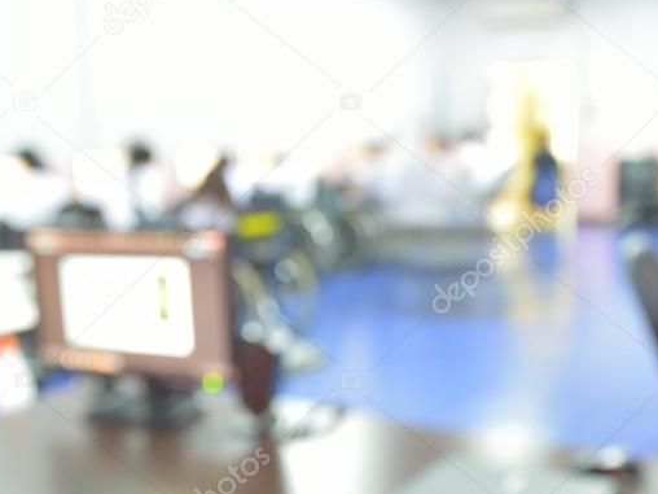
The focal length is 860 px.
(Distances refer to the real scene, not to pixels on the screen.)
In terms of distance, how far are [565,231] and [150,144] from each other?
5.47 meters

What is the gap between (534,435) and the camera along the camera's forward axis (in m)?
4.13

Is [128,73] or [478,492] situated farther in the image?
[128,73]

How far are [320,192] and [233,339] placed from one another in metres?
6.48

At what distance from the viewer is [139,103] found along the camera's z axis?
7.33 metres

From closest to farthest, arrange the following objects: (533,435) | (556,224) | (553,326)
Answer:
(533,435) → (553,326) → (556,224)

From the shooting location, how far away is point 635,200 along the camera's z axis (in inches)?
411

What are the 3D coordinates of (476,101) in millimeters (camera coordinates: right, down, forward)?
(2051, -2006, 11968)

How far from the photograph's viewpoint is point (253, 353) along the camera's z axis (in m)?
1.92

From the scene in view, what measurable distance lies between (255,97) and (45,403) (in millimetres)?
6571

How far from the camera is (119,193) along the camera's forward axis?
6658 mm

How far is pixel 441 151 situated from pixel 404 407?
514 cm

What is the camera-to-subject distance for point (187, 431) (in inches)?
77.6

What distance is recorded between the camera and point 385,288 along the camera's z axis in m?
7.85

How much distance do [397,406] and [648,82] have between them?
25.0 feet

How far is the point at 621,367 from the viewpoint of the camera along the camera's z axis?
516 cm

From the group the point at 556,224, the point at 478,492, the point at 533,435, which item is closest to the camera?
the point at 478,492

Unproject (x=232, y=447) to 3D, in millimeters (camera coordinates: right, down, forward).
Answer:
(-202, 428, 1849)

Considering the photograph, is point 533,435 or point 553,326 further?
point 553,326

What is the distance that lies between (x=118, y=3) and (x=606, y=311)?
4520mm

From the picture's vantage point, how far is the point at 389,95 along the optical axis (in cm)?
1079

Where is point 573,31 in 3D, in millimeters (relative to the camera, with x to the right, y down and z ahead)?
(3148, -2767, 11014)

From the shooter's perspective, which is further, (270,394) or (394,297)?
(394,297)
